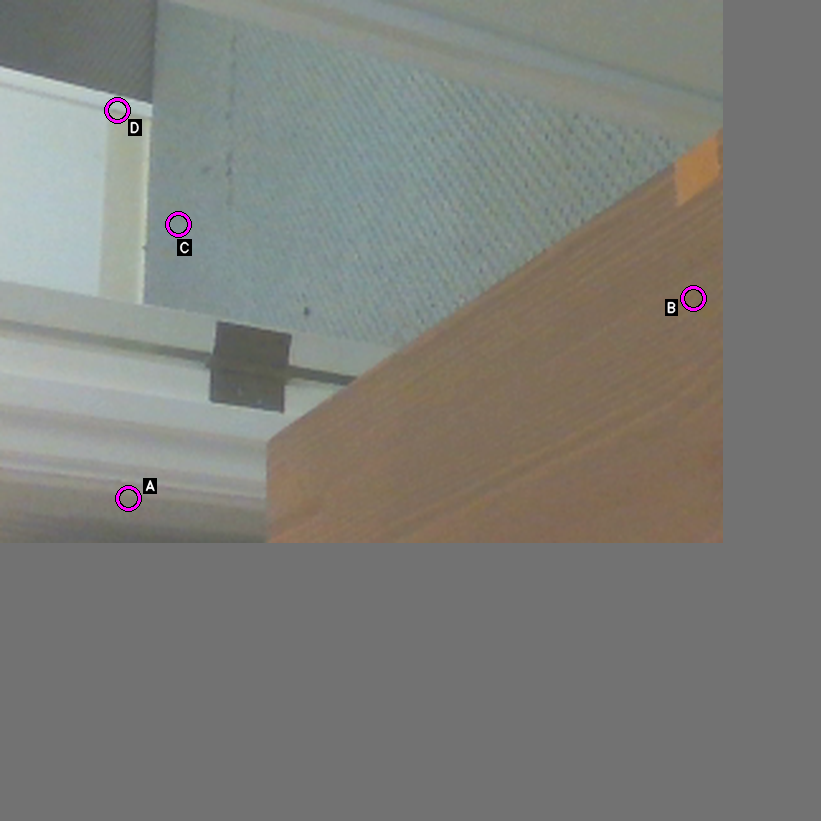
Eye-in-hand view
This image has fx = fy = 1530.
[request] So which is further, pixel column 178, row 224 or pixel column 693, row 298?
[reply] pixel column 178, row 224
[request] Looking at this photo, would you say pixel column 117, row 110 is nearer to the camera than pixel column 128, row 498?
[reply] no
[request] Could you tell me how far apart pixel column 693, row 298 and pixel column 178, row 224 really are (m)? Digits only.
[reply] 2.89
